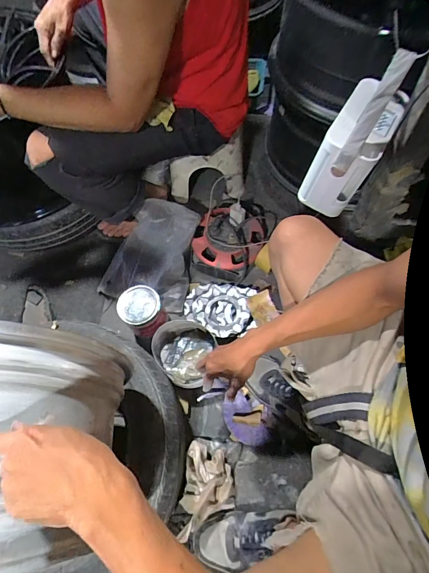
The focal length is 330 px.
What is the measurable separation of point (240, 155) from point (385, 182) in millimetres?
468

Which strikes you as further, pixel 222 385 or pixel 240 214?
pixel 240 214

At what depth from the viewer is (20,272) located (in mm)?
995

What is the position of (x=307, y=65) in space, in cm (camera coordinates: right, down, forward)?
(22.1, -52.8, 78.6)

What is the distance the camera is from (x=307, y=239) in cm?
57.2

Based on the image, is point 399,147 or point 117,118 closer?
point 399,147

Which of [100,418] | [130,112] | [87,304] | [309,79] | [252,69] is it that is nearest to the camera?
[100,418]

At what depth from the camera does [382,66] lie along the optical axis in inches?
28.50

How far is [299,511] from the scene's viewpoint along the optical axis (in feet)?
1.59

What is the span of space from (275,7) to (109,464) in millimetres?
1468

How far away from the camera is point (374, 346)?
510mm

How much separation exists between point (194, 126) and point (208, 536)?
85.4 centimetres

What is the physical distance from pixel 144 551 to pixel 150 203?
800 millimetres

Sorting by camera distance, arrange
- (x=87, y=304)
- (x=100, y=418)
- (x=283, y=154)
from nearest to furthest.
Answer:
(x=100, y=418) → (x=87, y=304) → (x=283, y=154)

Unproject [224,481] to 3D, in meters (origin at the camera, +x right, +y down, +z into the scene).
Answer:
(0.022, 0.409, 0.690)

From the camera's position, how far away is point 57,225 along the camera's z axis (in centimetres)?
92.7

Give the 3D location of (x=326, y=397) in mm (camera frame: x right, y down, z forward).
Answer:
(177, 175, 521)

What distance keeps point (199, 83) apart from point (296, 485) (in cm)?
87.3

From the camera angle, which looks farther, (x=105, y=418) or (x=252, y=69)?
(x=252, y=69)

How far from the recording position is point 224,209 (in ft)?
3.15

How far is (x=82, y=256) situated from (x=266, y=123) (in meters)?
0.81

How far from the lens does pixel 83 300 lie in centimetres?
95.2

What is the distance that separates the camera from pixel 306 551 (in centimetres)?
39.5
